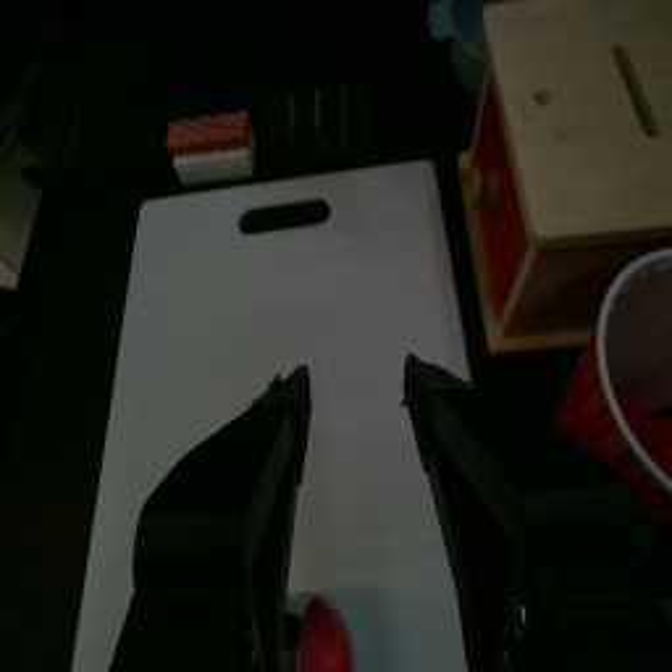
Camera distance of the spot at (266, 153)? 15.2 inches
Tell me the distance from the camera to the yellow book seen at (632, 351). not found
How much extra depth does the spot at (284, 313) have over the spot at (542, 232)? 4.1 inches
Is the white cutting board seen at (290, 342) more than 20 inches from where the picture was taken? no
